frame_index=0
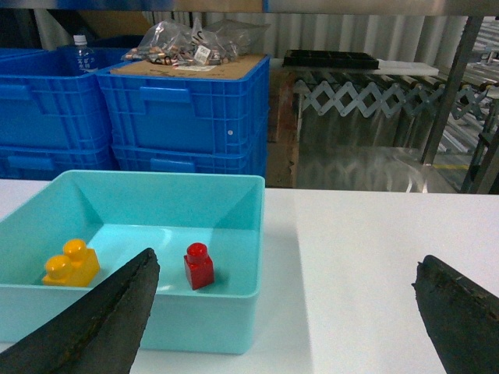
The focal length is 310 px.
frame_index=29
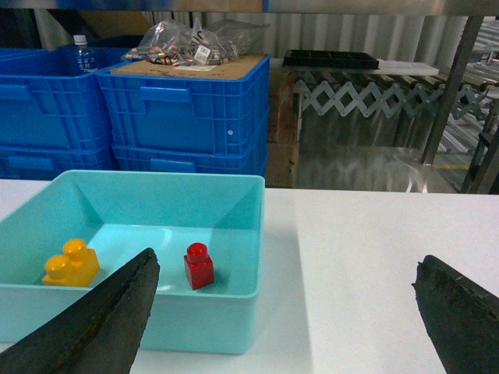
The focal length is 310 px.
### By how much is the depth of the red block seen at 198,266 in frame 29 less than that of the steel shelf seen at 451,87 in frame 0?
76.8 centimeters

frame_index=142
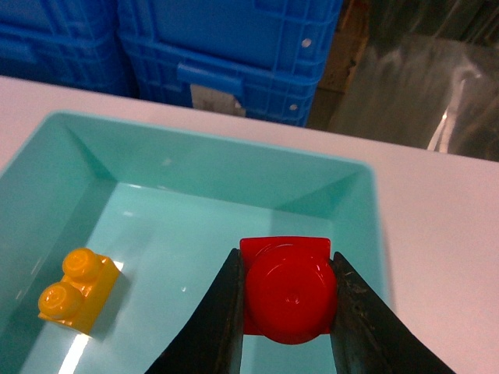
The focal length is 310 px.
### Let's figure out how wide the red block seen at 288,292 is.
2.5 centimeters

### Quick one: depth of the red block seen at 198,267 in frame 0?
39.2 centimeters

